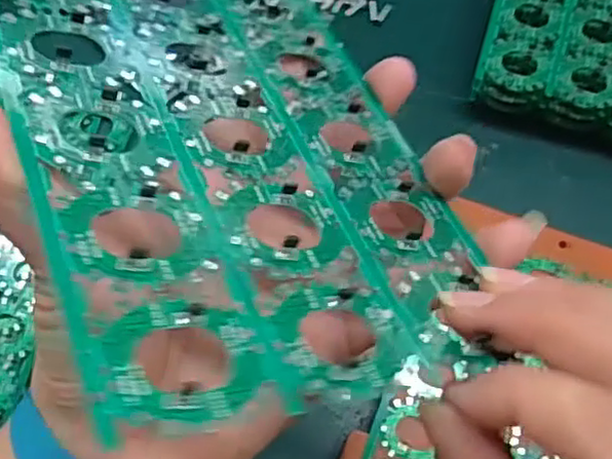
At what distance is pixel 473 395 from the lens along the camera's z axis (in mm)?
158

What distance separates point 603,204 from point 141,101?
1.068ft

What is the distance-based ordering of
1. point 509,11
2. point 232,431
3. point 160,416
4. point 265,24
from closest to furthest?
point 160,416, point 232,431, point 265,24, point 509,11

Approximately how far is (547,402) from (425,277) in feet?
0.155

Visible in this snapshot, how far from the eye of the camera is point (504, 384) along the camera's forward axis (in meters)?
0.153

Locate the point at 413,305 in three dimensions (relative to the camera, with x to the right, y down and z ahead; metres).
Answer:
(0.026, 0.020, 0.171)

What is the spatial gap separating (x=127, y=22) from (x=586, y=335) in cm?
15.3

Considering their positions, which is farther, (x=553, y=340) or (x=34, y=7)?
(x=34, y=7)

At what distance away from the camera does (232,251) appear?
15.9cm

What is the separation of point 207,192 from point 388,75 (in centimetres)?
9.0

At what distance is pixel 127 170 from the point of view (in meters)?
0.164

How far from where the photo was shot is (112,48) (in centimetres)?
19.5

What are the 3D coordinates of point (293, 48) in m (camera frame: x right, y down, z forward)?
(-0.005, -0.059, 0.237)

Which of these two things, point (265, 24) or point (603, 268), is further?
point (603, 268)

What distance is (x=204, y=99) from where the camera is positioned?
197mm

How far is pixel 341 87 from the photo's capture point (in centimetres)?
23.0

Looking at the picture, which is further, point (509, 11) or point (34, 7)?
point (509, 11)

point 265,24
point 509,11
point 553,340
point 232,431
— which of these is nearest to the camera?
point 553,340

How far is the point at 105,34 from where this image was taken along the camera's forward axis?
0.199 m

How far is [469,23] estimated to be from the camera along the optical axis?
0.475m

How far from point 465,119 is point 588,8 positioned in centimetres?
8.9

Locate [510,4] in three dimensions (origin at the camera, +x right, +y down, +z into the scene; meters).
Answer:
(0.118, -0.129, 0.429)

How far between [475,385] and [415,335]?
18 millimetres
